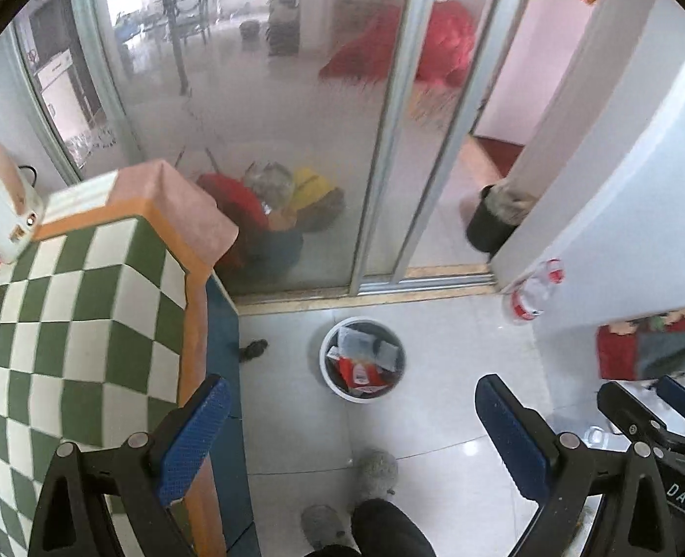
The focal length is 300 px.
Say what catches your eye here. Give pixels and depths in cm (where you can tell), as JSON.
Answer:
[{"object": "white round trash bin", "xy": [362, 361], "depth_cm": 81.8}, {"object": "green-and-white checkered cloth", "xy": [68, 308]}]

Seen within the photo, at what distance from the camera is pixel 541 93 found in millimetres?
1466

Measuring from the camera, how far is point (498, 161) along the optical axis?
175.1cm

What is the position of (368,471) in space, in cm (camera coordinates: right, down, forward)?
(7.6, 60.1, 79.6)

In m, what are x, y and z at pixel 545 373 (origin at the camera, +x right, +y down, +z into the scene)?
(0.896, 0.414, 1.056)

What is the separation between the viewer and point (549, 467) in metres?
0.054

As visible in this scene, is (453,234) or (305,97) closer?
(305,97)

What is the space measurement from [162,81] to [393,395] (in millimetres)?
1096

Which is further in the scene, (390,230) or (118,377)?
(390,230)

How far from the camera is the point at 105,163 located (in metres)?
0.484

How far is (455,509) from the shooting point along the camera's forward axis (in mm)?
780

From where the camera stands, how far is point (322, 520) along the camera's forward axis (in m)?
0.720

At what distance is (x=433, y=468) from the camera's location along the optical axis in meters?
0.861

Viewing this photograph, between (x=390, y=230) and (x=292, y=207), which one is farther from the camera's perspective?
(x=390, y=230)

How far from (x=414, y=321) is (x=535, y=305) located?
51.8 centimetres

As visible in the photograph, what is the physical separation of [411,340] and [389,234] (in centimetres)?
42.2

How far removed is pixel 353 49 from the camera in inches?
15.42

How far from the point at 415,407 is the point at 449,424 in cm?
14.7
